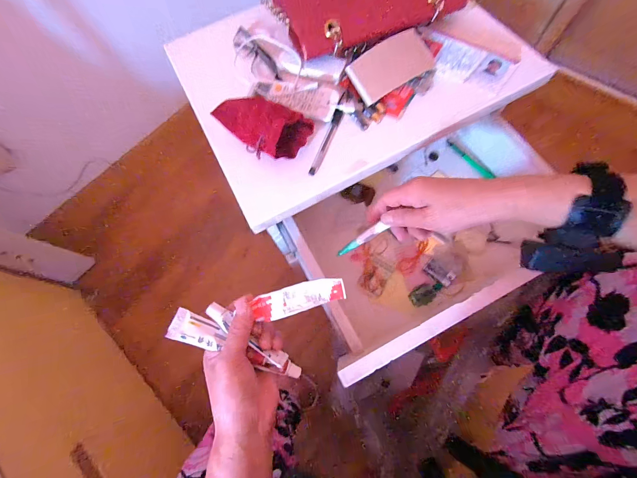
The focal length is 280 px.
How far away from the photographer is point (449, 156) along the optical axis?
0.537 metres

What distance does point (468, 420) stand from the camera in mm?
473

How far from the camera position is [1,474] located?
335 mm

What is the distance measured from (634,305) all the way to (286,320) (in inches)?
21.19

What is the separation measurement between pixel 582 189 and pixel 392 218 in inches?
6.43

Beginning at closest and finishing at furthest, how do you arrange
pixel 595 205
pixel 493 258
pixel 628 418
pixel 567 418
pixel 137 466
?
1. pixel 595 205
2. pixel 628 418
3. pixel 567 418
4. pixel 493 258
5. pixel 137 466

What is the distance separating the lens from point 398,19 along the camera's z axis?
0.426m

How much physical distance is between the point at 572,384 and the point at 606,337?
78 millimetres

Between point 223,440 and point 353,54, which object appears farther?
point 353,54

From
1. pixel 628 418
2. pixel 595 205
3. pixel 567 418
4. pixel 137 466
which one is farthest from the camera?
pixel 137 466

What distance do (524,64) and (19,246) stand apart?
45.17 inches

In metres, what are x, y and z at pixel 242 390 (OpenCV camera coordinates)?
(-0.068, 0.136, 0.253)

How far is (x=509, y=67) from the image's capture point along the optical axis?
1.306 feet

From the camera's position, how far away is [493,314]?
541mm

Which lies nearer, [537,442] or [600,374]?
[600,374]

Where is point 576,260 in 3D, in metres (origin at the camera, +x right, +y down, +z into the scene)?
(0.244, 0.021, 0.266)

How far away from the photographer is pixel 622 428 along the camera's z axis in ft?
1.026

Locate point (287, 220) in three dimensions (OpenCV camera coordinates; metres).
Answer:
(-0.047, -0.028, 0.428)

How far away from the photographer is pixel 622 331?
0.310 metres

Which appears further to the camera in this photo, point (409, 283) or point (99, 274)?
point (99, 274)

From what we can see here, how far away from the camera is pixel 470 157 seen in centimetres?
52.7

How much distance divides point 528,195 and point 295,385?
53.8cm

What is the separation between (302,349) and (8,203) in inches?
32.16
